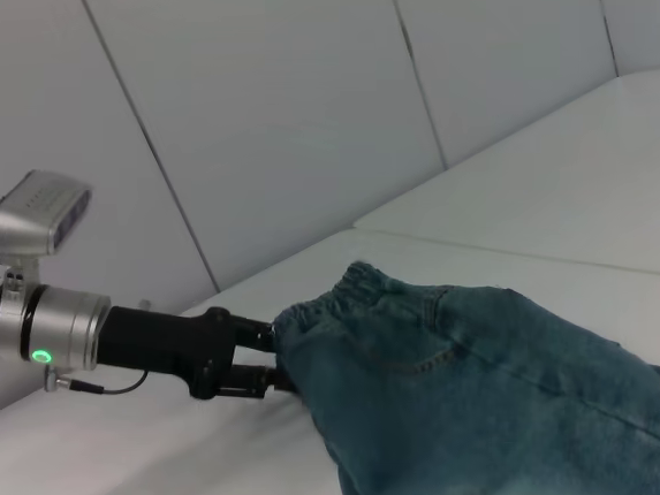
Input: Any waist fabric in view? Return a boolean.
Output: true
